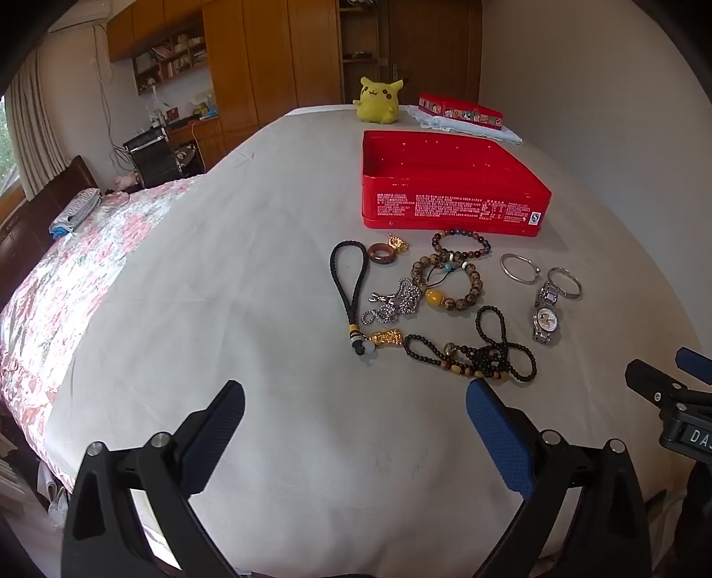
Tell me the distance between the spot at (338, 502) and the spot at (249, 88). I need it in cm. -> Estimated: 256.3 centimetres.
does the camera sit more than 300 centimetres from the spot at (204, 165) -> no
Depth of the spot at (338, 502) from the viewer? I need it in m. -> Its depth is about 0.136 metres.
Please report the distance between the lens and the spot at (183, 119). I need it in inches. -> Depth: 79.9 inches.
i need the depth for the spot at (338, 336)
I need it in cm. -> Approximately 21.8 centimetres.
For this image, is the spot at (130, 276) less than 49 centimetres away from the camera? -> yes
